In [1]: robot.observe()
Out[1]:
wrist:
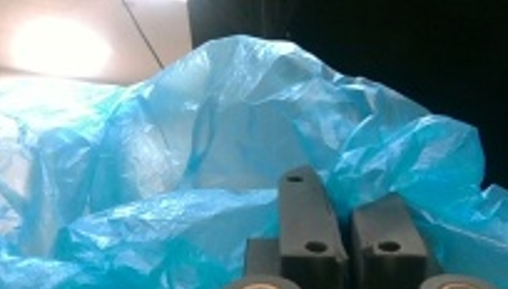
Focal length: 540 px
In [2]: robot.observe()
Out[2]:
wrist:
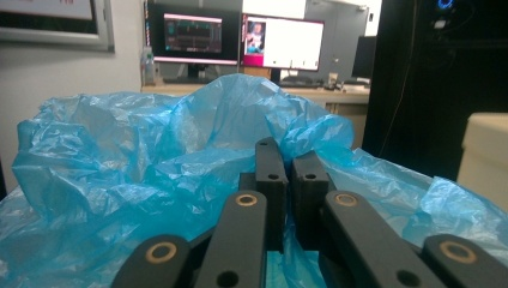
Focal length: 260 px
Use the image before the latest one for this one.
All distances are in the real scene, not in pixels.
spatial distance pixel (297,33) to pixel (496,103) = 0.67 meters
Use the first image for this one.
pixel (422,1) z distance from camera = 1.31 meters
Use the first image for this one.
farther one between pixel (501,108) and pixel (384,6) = Pixel (384,6)
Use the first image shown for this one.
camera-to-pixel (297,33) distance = 1.66 meters
